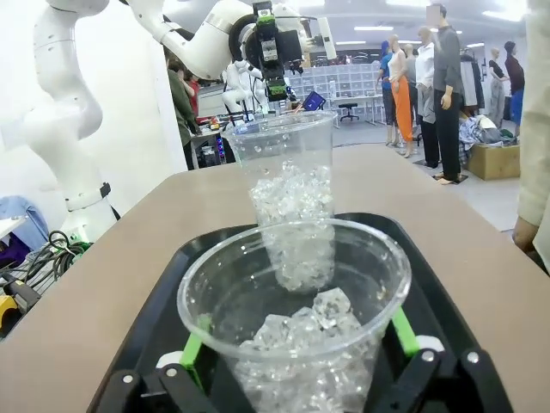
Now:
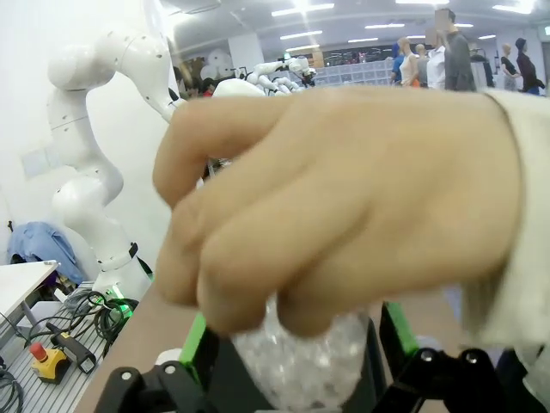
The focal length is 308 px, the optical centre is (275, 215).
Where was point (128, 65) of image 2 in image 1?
out of view
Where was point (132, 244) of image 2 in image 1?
[105, 184]
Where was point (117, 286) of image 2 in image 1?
[83, 229]
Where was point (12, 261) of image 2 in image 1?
out of view
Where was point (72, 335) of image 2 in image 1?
[28, 284]
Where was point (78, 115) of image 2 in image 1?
[64, 36]
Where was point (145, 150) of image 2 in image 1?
[128, 117]
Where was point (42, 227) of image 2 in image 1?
[17, 201]
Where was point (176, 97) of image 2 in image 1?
[170, 21]
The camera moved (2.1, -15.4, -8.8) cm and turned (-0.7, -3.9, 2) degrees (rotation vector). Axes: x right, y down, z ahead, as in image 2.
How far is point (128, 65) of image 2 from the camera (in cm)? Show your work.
Match in image 1: out of view, so can't triangulate
Depth ≈ 55.5 cm
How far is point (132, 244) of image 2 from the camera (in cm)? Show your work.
Match in image 1: (105, 184)
Lens distortion: too large to triangulate
Depth ≈ 81.2 cm
